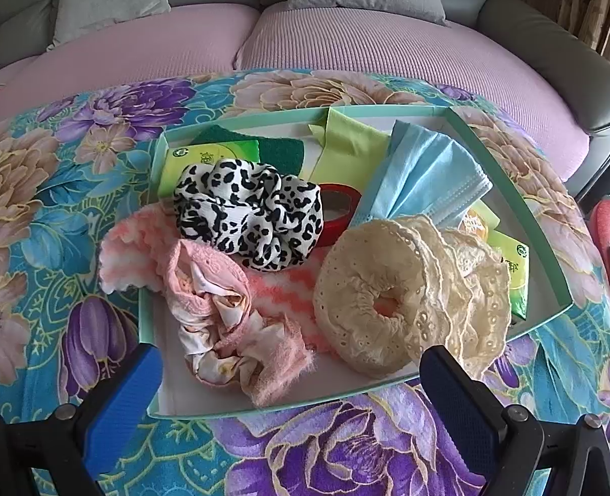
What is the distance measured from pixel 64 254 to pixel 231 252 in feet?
0.58

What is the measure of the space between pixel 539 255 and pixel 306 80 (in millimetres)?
330

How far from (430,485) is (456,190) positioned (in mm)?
185

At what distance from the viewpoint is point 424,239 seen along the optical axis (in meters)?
0.15

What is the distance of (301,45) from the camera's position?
1.475 ft

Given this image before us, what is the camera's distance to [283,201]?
157mm

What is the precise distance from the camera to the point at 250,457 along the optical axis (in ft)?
0.48

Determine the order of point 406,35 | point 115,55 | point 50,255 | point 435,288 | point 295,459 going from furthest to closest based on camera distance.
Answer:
point 406,35
point 115,55
point 50,255
point 295,459
point 435,288

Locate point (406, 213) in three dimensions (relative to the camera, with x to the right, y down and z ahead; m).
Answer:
(0.063, -0.022, 0.184)

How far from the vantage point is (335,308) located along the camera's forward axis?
0.17 m

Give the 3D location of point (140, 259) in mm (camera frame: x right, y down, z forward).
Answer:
(-102, 7, 173)

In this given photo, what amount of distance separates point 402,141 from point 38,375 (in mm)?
310

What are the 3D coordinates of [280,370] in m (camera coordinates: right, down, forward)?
(-0.011, 0.058, 0.140)

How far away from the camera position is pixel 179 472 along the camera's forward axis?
0.14 m

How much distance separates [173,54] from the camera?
1.419 feet

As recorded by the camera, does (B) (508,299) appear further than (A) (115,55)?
No

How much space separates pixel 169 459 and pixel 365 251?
6.70 inches

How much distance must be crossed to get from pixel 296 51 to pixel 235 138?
0.31m

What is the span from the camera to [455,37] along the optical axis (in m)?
0.54

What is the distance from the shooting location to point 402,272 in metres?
0.15

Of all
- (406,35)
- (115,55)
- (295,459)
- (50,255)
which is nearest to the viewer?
(295,459)

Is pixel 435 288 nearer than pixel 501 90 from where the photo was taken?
Yes
